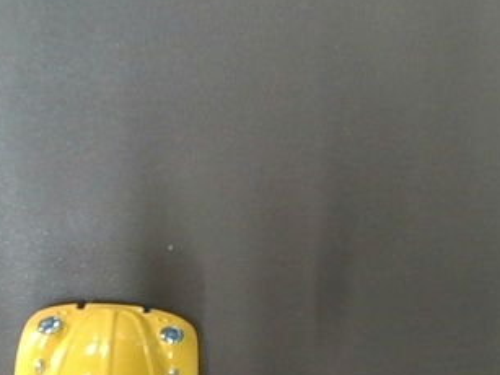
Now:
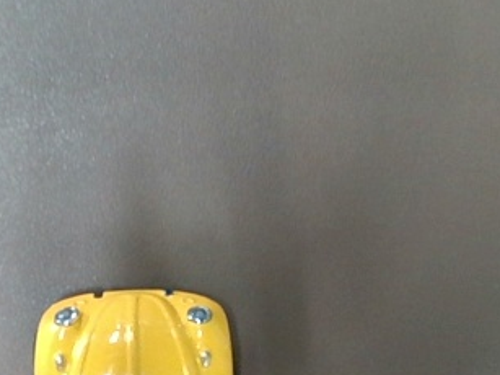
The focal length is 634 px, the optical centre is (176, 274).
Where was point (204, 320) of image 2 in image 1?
moved
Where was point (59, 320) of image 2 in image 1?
moved
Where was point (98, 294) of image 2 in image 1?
moved
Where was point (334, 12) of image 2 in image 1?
out of view
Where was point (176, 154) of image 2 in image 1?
out of view
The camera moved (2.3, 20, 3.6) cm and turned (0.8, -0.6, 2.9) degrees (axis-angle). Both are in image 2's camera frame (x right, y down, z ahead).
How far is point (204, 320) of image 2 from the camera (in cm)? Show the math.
In image 1: it moved, so can't triangulate
Estimated depth ≈ 14.6 cm
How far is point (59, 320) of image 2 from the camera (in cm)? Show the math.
In image 1: it moved, so can't triangulate
Estimated depth ≈ 14.3 cm
